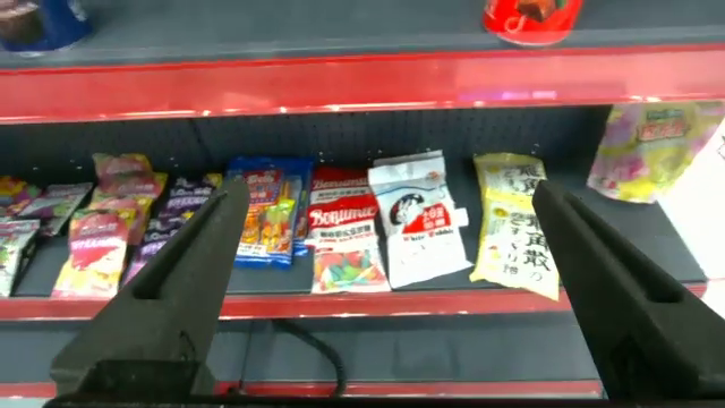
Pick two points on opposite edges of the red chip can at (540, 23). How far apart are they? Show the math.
Physical size ≈ 6.1 cm
Edges: (484, 23), (573, 23)
Size in the image = 573 - 484 = 89 px
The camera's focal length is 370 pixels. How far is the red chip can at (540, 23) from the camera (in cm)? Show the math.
Distance = focal length · physical size / size in the image = 370 · 6.1 / 89 = 25.4 cm
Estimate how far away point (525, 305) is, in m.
0.604
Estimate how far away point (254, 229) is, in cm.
64.8
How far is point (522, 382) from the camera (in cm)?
88.7
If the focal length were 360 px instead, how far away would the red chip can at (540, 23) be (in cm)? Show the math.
Distance = focal length · physical size / size in the image = 360 · 6.1 / 89 = 24.7 cm
